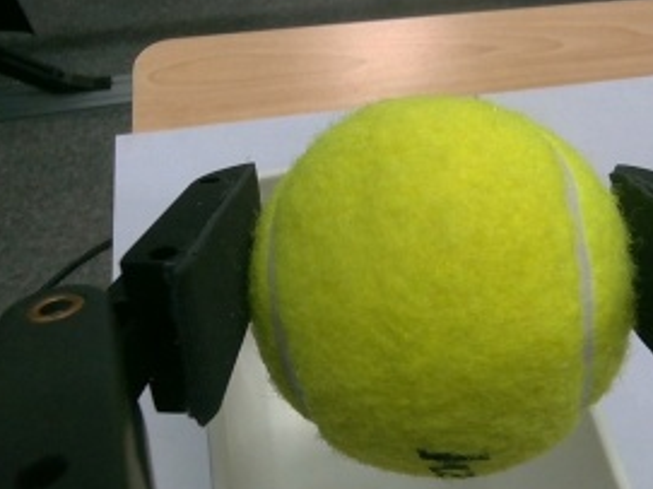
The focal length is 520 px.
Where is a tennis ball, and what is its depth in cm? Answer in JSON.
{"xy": [439, 283], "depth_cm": 6.1}
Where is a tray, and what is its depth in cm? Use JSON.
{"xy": [254, 463], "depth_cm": 19.7}
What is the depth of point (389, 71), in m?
0.356
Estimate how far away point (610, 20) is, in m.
0.400
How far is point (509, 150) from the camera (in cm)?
6.8
